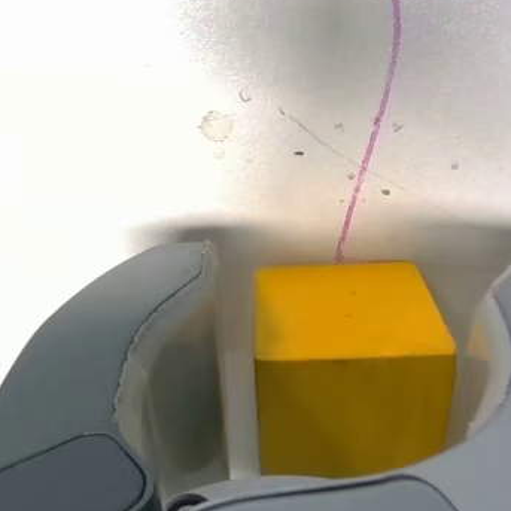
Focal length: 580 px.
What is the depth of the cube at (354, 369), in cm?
11.5
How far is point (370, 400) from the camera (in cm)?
11.7
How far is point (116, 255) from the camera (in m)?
0.152
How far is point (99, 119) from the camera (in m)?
0.134
